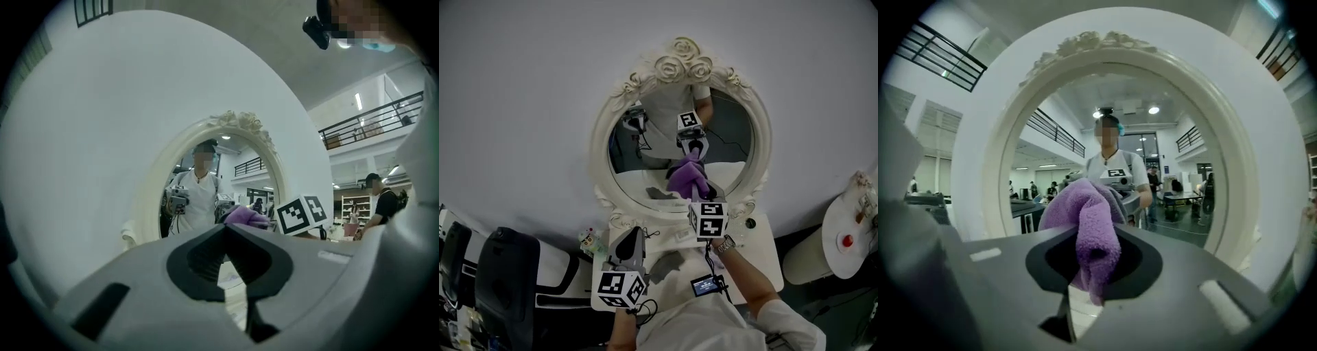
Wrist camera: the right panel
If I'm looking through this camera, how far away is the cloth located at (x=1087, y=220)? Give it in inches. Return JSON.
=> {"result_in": 3.3}
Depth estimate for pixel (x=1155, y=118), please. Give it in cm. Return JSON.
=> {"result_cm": 523.4}
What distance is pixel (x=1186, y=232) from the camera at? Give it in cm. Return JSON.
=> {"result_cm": 190.2}
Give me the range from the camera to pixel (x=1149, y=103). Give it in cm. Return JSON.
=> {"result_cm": 430.8}
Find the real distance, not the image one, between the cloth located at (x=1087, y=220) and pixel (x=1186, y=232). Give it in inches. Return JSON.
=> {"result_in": 127.9}
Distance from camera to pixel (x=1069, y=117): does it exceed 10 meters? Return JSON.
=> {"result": false}
